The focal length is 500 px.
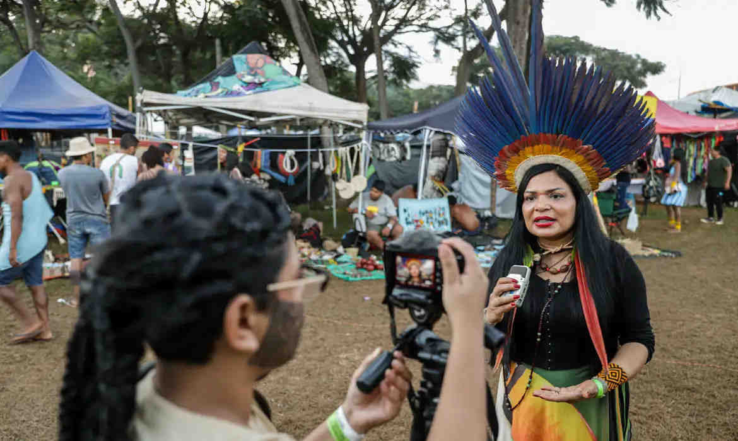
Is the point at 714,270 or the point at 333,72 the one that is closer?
the point at 714,270

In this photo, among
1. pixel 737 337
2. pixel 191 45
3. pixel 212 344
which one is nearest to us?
pixel 212 344

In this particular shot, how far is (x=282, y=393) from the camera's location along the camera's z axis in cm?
380

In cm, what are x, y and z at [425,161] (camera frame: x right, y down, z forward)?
(114, -119, 1008)

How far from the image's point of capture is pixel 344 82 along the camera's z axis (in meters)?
19.5

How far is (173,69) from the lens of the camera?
20469mm

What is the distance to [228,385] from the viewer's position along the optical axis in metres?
0.90

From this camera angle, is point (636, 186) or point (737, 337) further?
point (636, 186)

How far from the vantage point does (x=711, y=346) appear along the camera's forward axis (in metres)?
4.70

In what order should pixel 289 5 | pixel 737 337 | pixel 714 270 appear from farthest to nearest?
pixel 289 5 > pixel 714 270 > pixel 737 337

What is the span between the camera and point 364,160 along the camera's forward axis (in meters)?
9.67

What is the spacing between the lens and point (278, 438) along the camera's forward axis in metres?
0.87

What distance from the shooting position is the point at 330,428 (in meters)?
1.20

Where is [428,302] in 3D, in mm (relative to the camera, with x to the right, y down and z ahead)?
(130, 178, 1087)

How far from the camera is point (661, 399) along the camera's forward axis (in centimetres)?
369

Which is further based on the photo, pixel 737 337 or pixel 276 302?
pixel 737 337

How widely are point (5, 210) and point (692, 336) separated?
652 cm

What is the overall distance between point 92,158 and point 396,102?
3790 cm

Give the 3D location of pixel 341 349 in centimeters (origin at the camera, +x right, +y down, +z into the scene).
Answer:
(-26, 121, 468)

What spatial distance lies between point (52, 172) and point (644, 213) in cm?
1458

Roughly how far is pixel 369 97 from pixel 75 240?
89.2ft

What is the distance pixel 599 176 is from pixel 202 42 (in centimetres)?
1900

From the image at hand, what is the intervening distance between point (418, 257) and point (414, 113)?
902 centimetres
